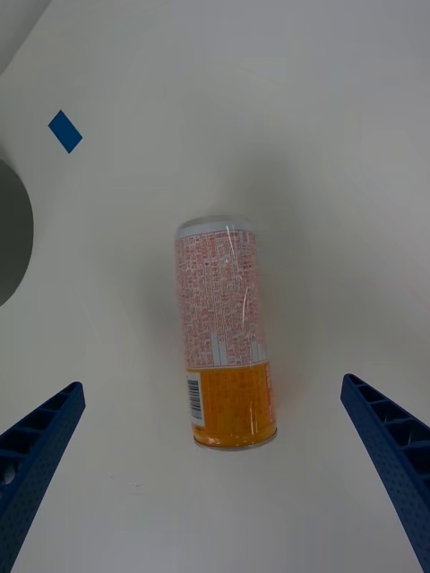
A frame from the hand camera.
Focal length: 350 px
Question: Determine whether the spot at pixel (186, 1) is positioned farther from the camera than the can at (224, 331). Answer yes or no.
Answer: yes

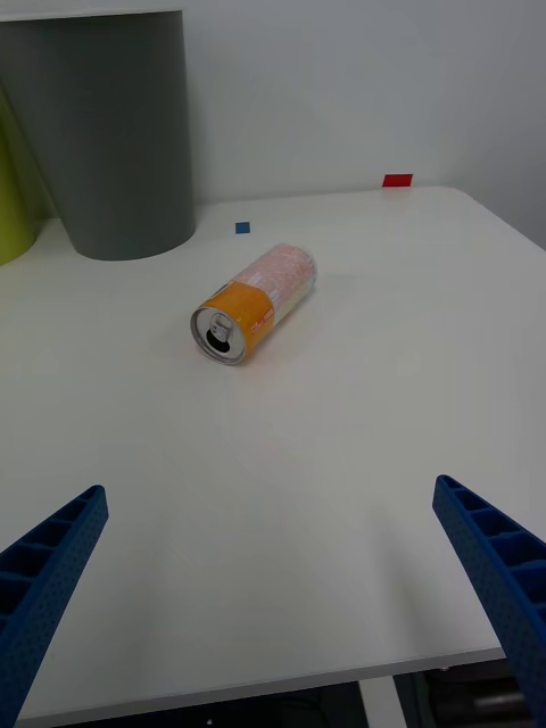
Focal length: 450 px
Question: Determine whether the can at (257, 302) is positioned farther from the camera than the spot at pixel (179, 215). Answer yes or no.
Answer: no

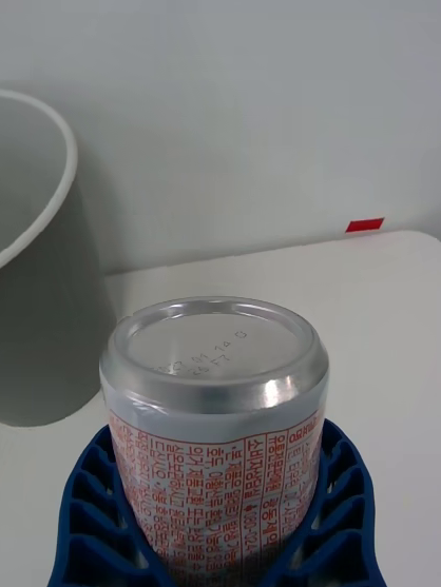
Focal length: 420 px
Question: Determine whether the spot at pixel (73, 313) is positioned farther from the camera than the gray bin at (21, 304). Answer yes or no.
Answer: yes

